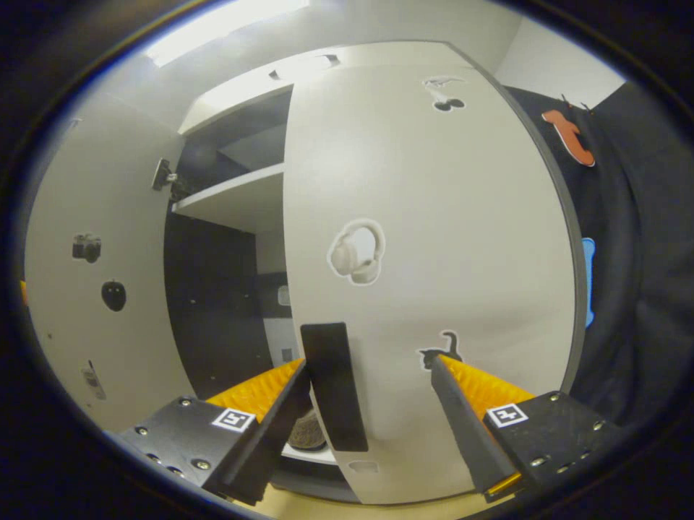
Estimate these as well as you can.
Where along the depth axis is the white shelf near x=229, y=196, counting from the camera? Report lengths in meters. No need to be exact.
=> 0.31 meters
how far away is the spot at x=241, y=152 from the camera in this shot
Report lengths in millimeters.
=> 423 millimeters
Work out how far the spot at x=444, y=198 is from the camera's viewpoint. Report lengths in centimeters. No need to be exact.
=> 16 centimeters
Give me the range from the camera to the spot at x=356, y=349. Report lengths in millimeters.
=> 158 millimeters
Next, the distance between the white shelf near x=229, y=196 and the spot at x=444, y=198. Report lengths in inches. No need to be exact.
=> 12 inches
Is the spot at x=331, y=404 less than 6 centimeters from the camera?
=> no
